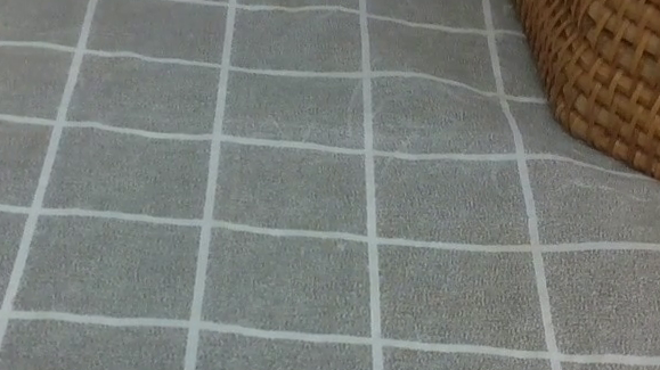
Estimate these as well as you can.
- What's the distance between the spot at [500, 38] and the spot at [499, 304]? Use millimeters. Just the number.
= 136
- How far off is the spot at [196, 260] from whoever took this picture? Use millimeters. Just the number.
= 275
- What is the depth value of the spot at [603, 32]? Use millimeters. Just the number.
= 324
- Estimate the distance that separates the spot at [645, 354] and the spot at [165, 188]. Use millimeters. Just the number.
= 139
